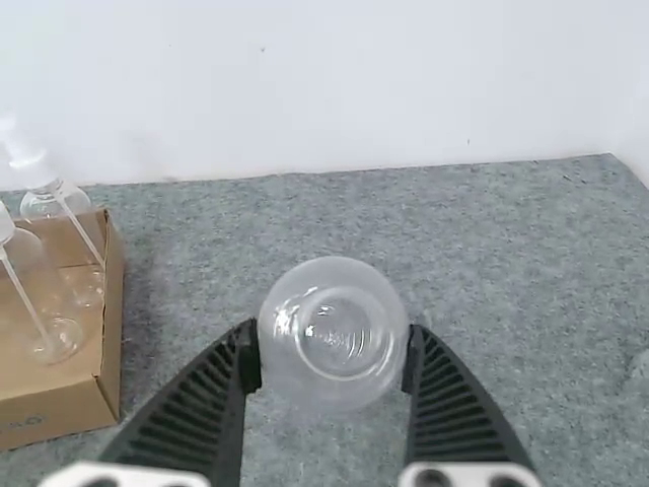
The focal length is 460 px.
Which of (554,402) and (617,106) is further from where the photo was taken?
(617,106)

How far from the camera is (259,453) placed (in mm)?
275

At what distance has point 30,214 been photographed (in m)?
0.29

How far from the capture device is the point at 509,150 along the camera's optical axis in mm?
522

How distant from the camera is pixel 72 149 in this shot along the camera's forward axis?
0.44 meters

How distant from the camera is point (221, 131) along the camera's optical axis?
0.45 m

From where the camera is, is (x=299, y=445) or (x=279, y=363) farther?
(x=299, y=445)

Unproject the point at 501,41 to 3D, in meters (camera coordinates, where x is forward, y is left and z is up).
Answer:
(0.439, -0.160, 0.194)

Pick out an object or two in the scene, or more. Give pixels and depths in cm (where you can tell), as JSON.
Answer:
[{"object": "clear bottle", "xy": [334, 333]}, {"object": "white wall", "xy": [305, 71], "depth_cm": 42.8}]

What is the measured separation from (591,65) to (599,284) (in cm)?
23.6

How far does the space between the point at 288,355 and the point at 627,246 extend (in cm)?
41.3

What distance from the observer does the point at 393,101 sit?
1.516ft

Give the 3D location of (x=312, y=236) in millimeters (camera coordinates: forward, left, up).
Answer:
(419, 20, 7)

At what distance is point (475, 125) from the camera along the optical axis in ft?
1.62

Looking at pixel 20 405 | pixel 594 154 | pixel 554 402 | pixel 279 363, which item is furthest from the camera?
pixel 594 154

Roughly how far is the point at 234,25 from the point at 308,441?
1.098ft

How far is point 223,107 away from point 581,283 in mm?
358

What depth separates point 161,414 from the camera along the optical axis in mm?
91
